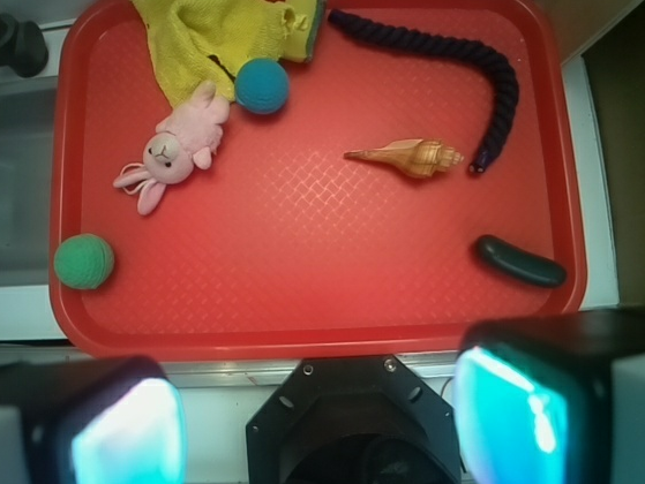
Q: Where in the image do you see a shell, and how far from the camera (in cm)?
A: (415, 158), 27.7 centimetres
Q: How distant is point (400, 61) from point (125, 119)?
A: 22.6 centimetres.
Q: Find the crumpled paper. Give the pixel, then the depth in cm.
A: Not in frame.
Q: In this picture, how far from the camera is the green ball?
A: 25.5 centimetres.
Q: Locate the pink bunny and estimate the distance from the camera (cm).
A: (177, 152), 26.7 centimetres
